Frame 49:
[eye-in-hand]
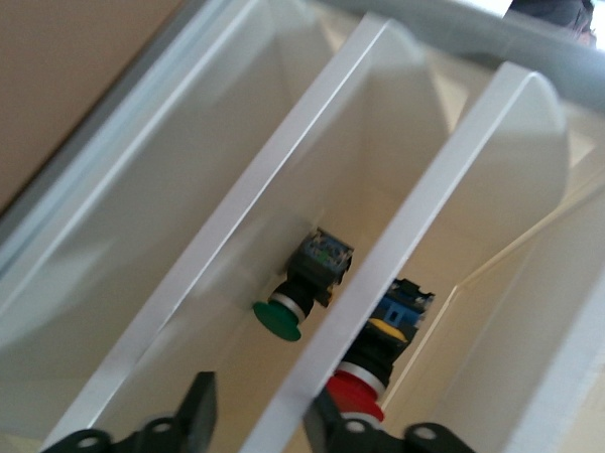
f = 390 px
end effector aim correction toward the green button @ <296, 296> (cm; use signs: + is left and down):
[-2, -2]
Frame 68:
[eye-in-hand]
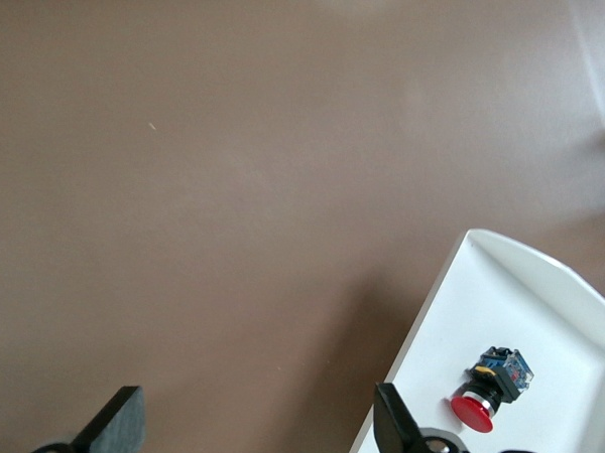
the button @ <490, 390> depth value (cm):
35
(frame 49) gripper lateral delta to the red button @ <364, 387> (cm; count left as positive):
-5
